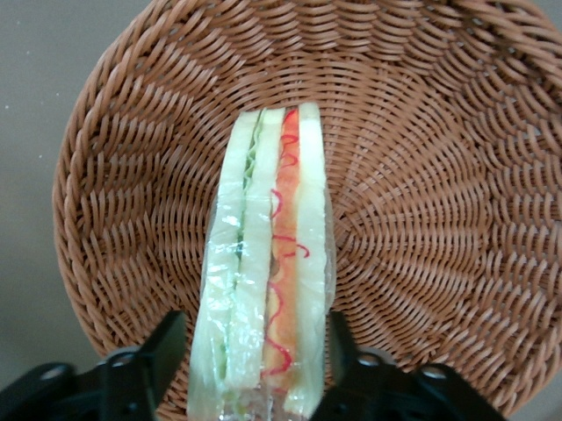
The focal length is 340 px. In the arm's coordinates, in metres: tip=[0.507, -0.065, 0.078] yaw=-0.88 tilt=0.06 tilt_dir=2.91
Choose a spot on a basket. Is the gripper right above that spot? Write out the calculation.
Basket: pixel (437, 94)
Going straight down, the gripper lands at: (258, 323)
Gap right in the picture ≈ 0.101 m
Gap up in the picture ≈ 0.113 m
Picture right, in the arm's axes = (cos(yaw), sin(yaw)) = (cos(-0.88), sin(-0.88)) = (0.637, -0.771)
Picture up, in the arm's axes = (-sin(yaw), cos(yaw)) = (0.771, 0.637)
Move = gap right × picture right + gap up × picture up = 0.101 × (0.637, -0.771) + 0.113 × (0.771, 0.637) = (0.151, -0.006) m
Goal = tip + move = (0.507, -0.065) + (0.151, -0.006) = (0.658, -0.071) m
Distance to move = √(0.151² + (-0.006)²) = 0.151 m
Lined up (within 0.02 m)? 0.151 ≥ 0.02, so no
